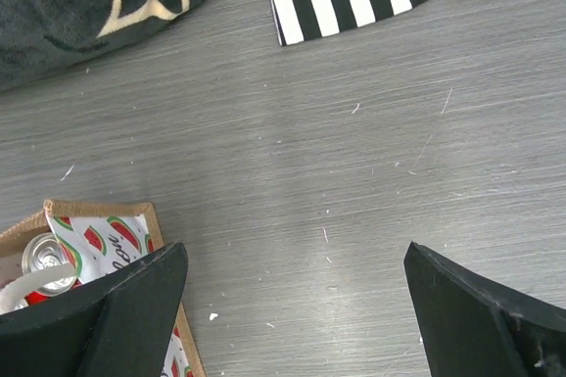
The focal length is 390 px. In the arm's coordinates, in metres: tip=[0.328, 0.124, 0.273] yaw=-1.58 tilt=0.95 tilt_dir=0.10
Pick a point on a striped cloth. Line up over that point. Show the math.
Striped cloth: at (317, 2)
Spot straight below the gripper: (334, 240)
Error right in the image ≈ -0.015 m
Error up in the image ≈ 0.249 m
Image right, in the arm's axes = (cos(yaw), sin(yaw)) = (cos(-1.58), sin(-1.58)) = (-0.009, -1.000)
Image up, in the arm's axes = (-sin(yaw), cos(yaw)) = (1.000, -0.009)
Move = error right × image right + error up × image up = -0.015 × (-0.009, -1.000) + 0.249 × (1.000, -0.009) = (0.249, 0.013) m
Goal = tip + move = (0.328, 0.124) + (0.249, 0.013) = (0.577, 0.137) m
Length of the move = √(0.249² + 0.013²) = 0.249 m
Already lined up (within 0.02 m)? 0.249 ≥ 0.02, so no
